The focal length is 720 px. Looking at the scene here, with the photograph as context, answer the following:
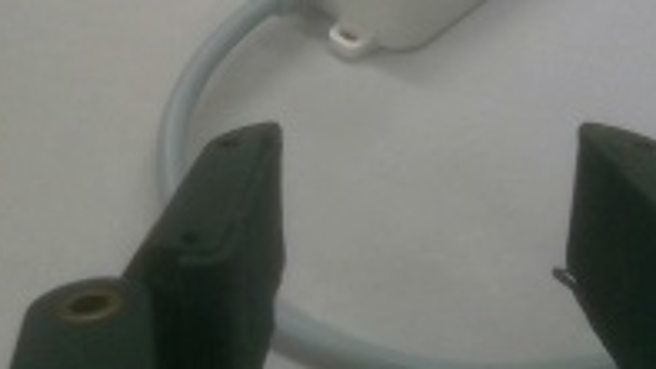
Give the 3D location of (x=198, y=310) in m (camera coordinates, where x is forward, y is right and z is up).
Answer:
(0.073, -0.013, -0.012)

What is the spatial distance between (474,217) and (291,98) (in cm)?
6.3

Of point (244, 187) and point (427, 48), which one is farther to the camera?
point (427, 48)

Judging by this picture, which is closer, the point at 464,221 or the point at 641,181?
the point at 641,181

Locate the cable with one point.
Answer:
(377, 357)

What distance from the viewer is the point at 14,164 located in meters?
0.20

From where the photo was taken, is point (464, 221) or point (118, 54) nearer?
point (464, 221)

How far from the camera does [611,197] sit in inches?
3.42

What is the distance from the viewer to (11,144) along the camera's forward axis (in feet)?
0.66

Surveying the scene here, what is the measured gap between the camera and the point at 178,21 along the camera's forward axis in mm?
229

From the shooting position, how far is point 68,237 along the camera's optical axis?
183 millimetres

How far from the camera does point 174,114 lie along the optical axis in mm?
192

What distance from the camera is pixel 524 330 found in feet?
0.53

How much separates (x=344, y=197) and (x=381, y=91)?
3.8 centimetres

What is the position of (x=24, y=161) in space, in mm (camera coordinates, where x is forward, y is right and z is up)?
(198, -81, 7)

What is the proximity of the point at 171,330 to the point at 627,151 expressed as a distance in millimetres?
58

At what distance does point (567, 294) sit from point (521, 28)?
9.0 cm

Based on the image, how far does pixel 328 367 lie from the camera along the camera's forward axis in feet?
0.52
